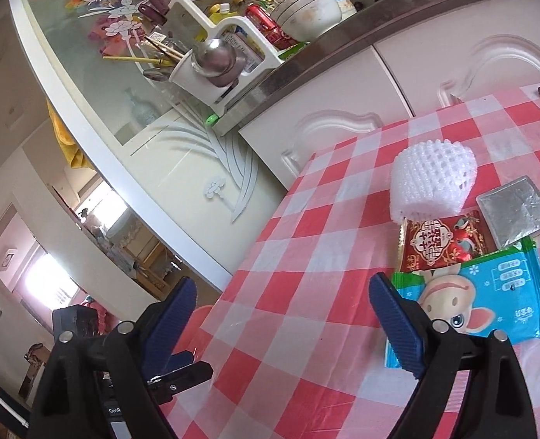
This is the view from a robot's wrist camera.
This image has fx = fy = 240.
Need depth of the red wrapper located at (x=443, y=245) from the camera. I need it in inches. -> ~5.7 in
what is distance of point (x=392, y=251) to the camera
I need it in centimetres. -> ~19.9 cm
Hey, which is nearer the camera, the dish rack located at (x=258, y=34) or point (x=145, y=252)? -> the dish rack located at (x=258, y=34)
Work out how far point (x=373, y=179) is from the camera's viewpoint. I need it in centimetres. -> ~30.0 cm
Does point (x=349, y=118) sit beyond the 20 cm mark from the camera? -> yes
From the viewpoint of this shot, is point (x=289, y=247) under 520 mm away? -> yes
